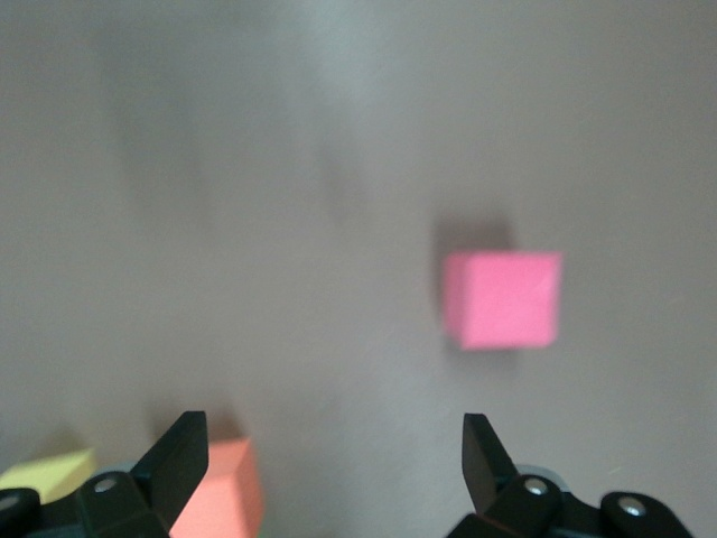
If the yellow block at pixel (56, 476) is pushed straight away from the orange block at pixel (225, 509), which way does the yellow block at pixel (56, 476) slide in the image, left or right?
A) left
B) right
A) left
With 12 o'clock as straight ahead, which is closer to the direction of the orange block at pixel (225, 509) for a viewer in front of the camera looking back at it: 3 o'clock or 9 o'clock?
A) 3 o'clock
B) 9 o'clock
A) 3 o'clock
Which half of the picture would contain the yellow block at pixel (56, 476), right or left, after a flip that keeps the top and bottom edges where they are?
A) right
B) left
A) right
